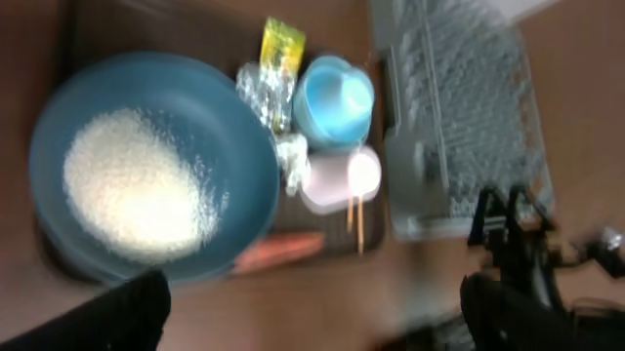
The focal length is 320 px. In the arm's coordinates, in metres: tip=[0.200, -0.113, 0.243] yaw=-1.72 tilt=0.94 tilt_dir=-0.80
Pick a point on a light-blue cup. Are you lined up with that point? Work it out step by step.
Light-blue cup: at (335, 94)
Going straight down, the gripper lands at: (135, 264)
Error right in the picture ≈ 0.172 m
Error up in the picture ≈ 0.196 m
Picture right, in the arm's axes = (cos(yaw), sin(yaw)) = (cos(-1.72), sin(-1.72)) = (-0.149, -0.989)
Picture up, in the arm's axes = (-sin(yaw), cos(yaw)) = (0.989, -0.149)
Move = error right × picture right + error up × picture up = 0.172 × (-0.149, -0.989) + 0.196 × (0.989, -0.149) = (0.168, -0.199) m
Goal = tip + move = (0.200, -0.113) + (0.168, -0.199) = (0.368, -0.312) m
Length of the move = √(0.168² + (-0.199)²) = 0.260 m
Lined up (within 0.02 m)? 0.260 ≥ 0.02, so no
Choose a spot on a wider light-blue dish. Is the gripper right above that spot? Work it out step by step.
Wider light-blue dish: at (166, 84)
Going straight down, the gripper lands at: (135, 264)
Error right in the picture ≈ 0.004 m
Error up in the picture ≈ 0.181 m
Picture right, in the arm's axes = (cos(yaw), sin(yaw)) = (cos(-1.72), sin(-1.72)) = (-0.149, -0.989)
Picture up, in the arm's axes = (-sin(yaw), cos(yaw)) = (0.989, -0.149)
Move = error right × picture right + error up × picture up = 0.004 × (-0.149, -0.989) + 0.181 × (0.989, -0.149) = (0.178, -0.031) m
Goal = tip + move = (0.200, -0.113) + (0.178, -0.031) = (0.378, -0.144) m
Length of the move = √(0.178² + (-0.031)²) = 0.181 m
Lined up (within 0.02 m)? 0.181 ≥ 0.02, so no
